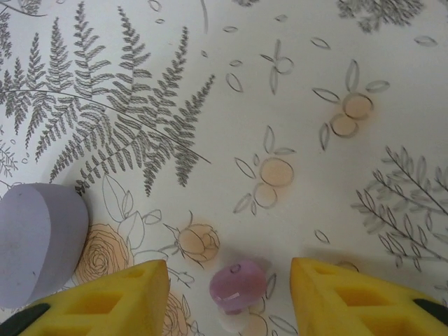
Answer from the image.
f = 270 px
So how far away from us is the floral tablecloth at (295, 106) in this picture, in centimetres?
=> About 10.4 centimeters.
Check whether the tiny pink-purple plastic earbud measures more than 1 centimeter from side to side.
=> Yep.
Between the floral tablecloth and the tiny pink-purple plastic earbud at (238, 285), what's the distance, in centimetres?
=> About 6.9 centimeters.
